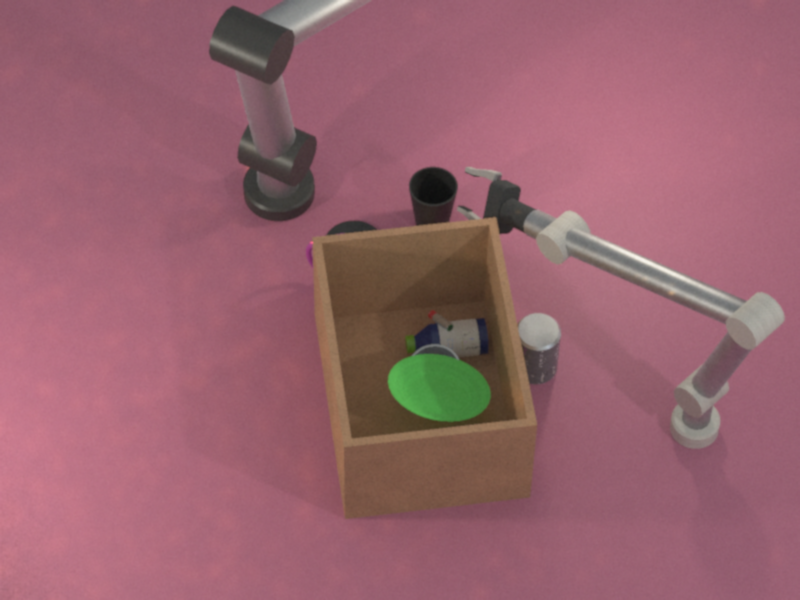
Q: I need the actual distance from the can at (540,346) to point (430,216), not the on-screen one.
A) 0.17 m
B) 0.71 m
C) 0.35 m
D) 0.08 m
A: C) 0.35 m
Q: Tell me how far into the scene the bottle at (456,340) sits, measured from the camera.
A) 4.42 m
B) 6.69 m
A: A) 4.42 m
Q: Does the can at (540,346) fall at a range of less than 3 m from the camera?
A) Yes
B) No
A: B) No
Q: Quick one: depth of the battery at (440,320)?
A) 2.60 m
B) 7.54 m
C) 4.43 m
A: C) 4.43 m
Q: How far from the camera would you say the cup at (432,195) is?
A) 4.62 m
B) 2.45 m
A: A) 4.62 m
